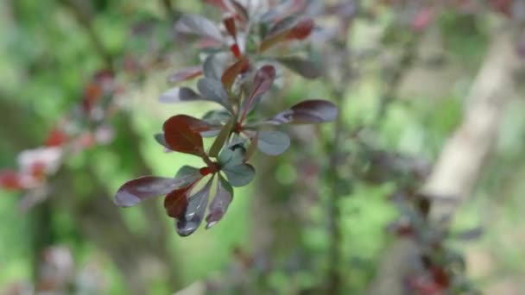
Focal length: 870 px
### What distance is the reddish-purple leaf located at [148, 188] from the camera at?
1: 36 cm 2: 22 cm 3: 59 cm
2

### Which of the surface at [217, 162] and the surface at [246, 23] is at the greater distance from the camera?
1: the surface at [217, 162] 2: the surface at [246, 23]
2

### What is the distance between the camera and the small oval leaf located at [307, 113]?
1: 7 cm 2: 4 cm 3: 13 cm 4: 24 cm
4

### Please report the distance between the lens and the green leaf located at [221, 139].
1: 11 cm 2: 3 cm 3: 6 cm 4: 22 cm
4

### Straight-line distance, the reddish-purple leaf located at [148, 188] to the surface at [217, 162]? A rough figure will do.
2 cm.

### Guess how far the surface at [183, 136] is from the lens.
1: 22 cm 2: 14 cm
1

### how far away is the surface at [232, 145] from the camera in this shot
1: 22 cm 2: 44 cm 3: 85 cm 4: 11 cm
1

